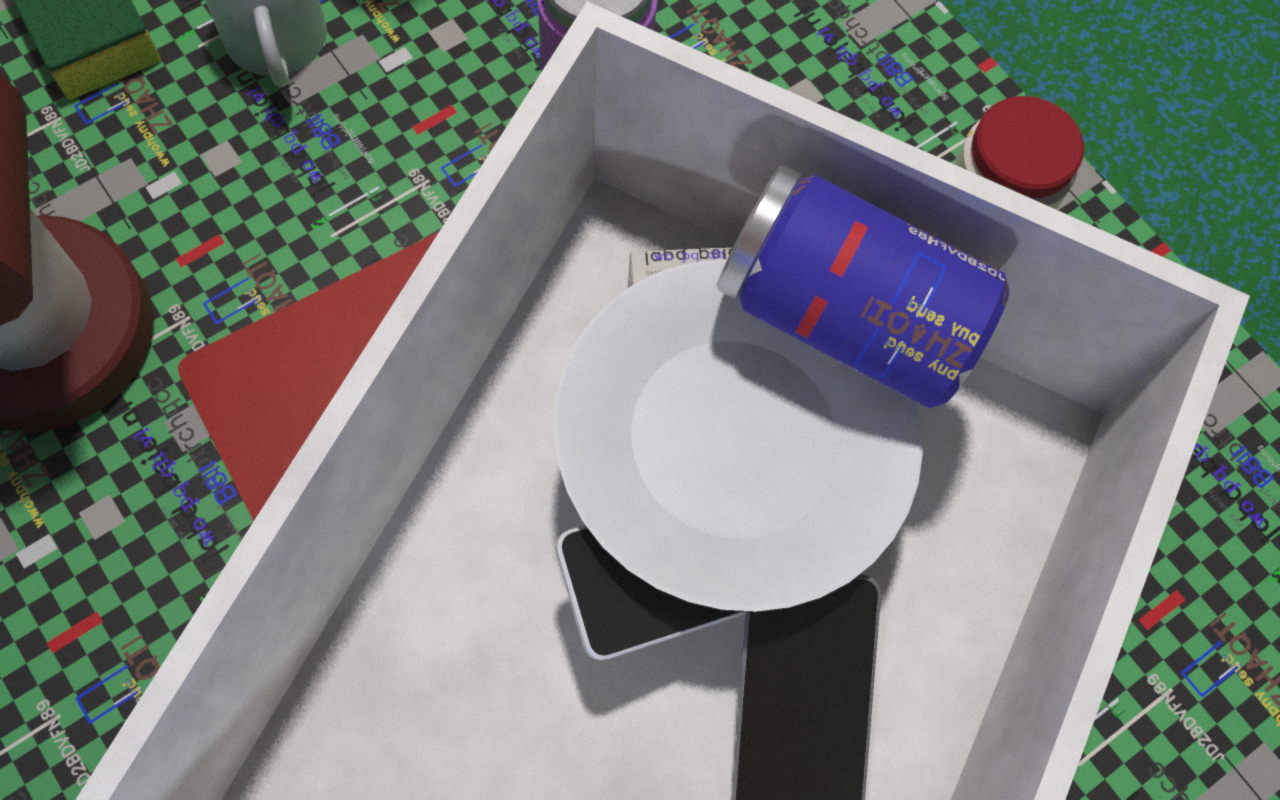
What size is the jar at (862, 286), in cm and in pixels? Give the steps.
True size ≈ 14.2 cm
Edges: (744, 225), (983, 349)
Size in the image = √((983 - 744)² + (349 - 225)²) = 269 px
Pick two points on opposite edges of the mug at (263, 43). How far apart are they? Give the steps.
True size ≈ 6.8 cm
Edges: (223, 43), (323, 43)
Size in the image = 323 - 223 = 100 px
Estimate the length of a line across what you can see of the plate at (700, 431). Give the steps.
True size ≈ 20.9 cm
Edges: (578, 339), (873, 562)
Size in the image = √((873 - 578)² + (562 - 339)²) = 370 px
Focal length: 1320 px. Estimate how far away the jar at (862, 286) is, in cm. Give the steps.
Depth = focal length × true size / size in the image = 1320 × 14.2 / 269 = 69.7 cm
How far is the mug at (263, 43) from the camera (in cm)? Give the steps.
Depth = focal length × true size / size in the image = 1320 × 6.8 / 100 = 89.8 cm
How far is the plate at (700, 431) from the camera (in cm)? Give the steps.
Depth = focal length × true size / size in the image = 1320 × 20.9 / 370 = 74.6 cm
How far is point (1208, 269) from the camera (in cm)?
160.3
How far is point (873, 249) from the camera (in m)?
0.700
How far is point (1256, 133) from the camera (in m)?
1.676
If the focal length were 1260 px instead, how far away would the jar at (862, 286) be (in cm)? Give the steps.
Depth = focal length × true size / size in the image = 1260 × 14.2 / 269 = 66.5 cm
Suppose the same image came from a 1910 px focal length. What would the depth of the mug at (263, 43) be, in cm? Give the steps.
Depth = focal length × true size / size in the image = 1910 × 6.8 / 100 = 129.9 cm
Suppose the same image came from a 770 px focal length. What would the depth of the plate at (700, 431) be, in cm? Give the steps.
Depth = focal length × true size / size in the image = 770 × 20.9 / 370 = 43.5 cm
